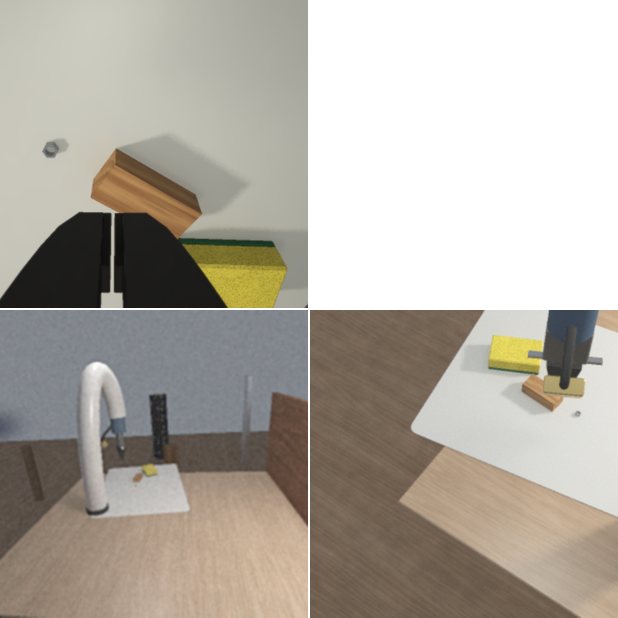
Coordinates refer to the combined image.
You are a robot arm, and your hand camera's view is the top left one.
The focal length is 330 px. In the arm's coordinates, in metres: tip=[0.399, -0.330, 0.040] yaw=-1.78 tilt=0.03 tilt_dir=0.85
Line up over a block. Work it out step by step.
Block: pixel (144, 193)
Going straight down, the gripper lands at: (119, 91)
Gap right in the picture ≈ 0.019 m
Gap up in the picture ≈ -0.060 m
Picture right, in the arm's axes = (cos(yaw), sin(yaw)) = (cos(-1.78), sin(-1.78)) = (-0.208, -0.978)
Picture up, in the arm's axes = (-sin(yaw), cos(yaw)) = (0.978, -0.208)
Move = gap right × picture right + gap up × picture up = 0.019 × (-0.208, -0.978) + (-0.060) × (0.978, -0.208) = (-0.063, -0.006) m
Goal = tip + move = (0.399, -0.330) + (-0.063, -0.006) = (0.336, -0.336) m
Distance to move = √((-0.063)² + (-0.006)²) = 0.063 m
Lined up before the move (within 0.02 m)? 0.063 ≥ 0.02, so no
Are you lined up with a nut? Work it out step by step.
Nut: pixel (49, 153)
Going straight down, the gripper lands at: (119, 91)
Gap right in the picture ≈ -0.048 m
Gap up in the picture ≈ -0.045 m
Picture right, in the arm's axes = (cos(yaw), sin(yaw)) = (cos(-1.78), sin(-1.78)) = (-0.208, -0.978)
Picture up, in the arm's axes = (-sin(yaw), cos(yaw)) = (0.978, -0.208)
Move = gap right × picture right + gap up × picture up = -0.048 × (-0.208, -0.978) + (-0.045) × (0.978, -0.208) = (-0.034, 0.056) m
Goal = tip + move = (0.399, -0.330) + (-0.034, 0.056) = (0.365, -0.274) m
Distance to move = √((-0.034)² + 0.056²) = 0.066 m
Lined up (within 0.02 m)? 0.066 ≥ 0.02, so no
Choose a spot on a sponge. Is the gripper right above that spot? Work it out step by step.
Sponge: pixel (240, 269)
Going straight down, the gripper lands at: (119, 91)
Gap right in the picture ≈ 0.091 m
Gap up in the picture ≈ -0.122 m
Picture right, in the arm's axes = (cos(yaw), sin(yaw)) = (cos(-1.78), sin(-1.78)) = (-0.208, -0.978)
Picture up, in the arm's axes = (-sin(yaw), cos(yaw)) = (0.978, -0.208)
Move = gap right × picture right + gap up × picture up = 0.091 × (-0.208, -0.978) + (-0.122) × (0.978, -0.208) = (-0.138, -0.064) m
Goal = tip + move = (0.399, -0.330) + (-0.138, -0.064) = (0.261, -0.394) m
Distance to move = √((-0.138)² + (-0.064)²) = 0.152 m
Lined up (within 0.02 m)? 0.152 ≥ 0.02, so no
